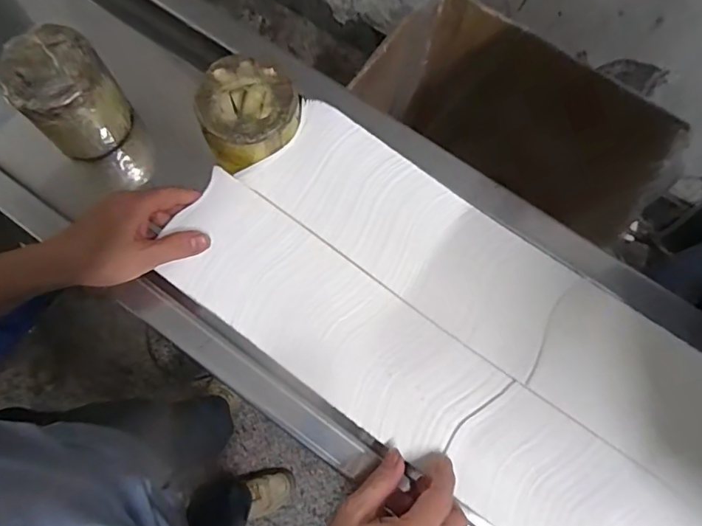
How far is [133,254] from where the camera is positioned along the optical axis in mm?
406

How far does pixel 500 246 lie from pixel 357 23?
1.205 m

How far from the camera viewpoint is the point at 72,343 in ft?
4.242

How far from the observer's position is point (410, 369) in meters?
0.432

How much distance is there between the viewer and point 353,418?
0.410 metres

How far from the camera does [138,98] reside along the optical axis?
1050mm

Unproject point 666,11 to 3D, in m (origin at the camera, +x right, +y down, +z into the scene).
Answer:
(0.592, -0.472, 1.027)

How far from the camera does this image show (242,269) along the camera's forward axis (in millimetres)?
458

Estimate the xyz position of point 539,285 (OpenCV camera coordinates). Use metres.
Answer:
(0.166, 0.022, 0.458)

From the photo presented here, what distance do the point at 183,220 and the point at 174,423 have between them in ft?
2.991

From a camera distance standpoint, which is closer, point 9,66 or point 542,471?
point 542,471

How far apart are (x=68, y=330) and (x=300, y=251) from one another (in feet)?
3.683

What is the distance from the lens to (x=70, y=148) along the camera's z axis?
0.516 meters

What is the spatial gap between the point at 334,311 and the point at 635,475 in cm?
28.4

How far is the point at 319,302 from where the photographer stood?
1.489ft

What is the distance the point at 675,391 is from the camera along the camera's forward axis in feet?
1.438

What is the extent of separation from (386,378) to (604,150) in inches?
23.70

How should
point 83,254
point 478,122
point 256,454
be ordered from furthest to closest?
point 256,454 → point 478,122 → point 83,254

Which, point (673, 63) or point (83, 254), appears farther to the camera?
point (673, 63)

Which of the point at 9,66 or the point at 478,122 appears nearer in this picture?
the point at 9,66

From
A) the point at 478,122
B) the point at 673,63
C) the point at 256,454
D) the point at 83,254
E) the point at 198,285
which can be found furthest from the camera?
the point at 256,454

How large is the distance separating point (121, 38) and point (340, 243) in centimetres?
73.0

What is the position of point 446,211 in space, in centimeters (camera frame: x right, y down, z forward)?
(8.7, -4.6, 47.7)
